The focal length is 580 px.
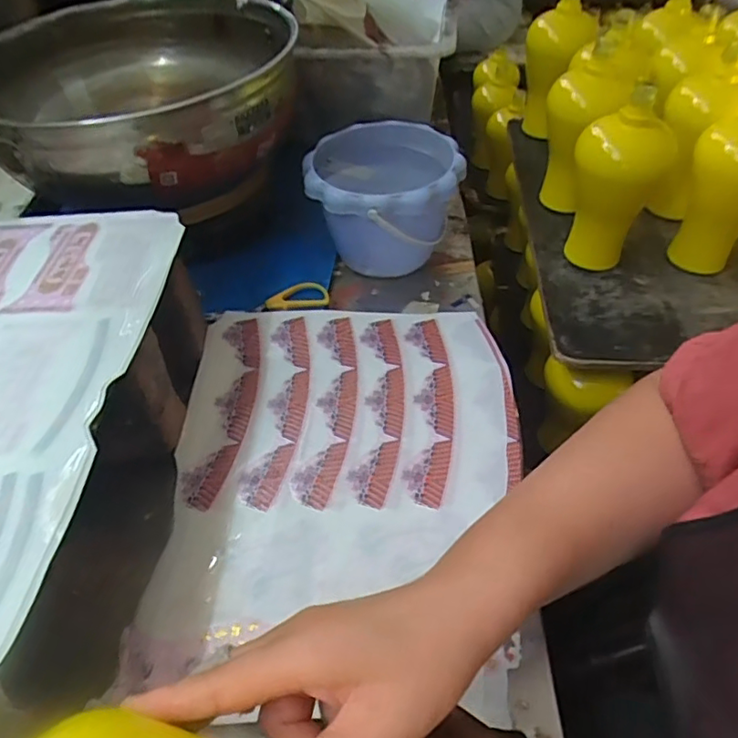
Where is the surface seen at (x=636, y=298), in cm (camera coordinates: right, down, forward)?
(32.5, -8.5, 70.2)

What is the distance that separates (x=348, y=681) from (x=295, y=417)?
29.3cm

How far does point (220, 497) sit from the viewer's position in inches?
17.80

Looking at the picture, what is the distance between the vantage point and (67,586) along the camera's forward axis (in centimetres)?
39.8

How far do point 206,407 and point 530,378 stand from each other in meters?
0.58

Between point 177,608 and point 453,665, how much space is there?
0.777 ft

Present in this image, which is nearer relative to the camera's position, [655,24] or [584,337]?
[584,337]

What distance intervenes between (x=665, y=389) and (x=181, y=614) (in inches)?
13.82

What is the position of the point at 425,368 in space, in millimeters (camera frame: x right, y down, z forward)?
(53, -1, 537)

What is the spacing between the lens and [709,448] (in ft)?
1.02

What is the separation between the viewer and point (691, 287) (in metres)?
0.71

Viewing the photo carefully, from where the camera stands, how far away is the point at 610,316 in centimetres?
68.3

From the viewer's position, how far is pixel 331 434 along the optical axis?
1.599 feet

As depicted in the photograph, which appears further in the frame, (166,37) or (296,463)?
(166,37)

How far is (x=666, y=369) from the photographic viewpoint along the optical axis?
362 millimetres

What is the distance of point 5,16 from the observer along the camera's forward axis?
0.92m

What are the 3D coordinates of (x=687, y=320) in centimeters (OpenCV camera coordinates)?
(37.2, -5.6, 67.3)

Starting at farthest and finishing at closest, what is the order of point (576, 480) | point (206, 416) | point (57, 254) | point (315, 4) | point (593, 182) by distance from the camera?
1. point (315, 4)
2. point (593, 182)
3. point (206, 416)
4. point (57, 254)
5. point (576, 480)

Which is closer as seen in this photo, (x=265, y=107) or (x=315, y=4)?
(x=265, y=107)

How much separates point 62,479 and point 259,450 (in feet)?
0.58

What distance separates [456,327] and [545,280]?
0.21m

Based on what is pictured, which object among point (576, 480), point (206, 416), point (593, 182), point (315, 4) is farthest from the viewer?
point (315, 4)

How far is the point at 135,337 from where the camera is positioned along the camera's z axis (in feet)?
1.29
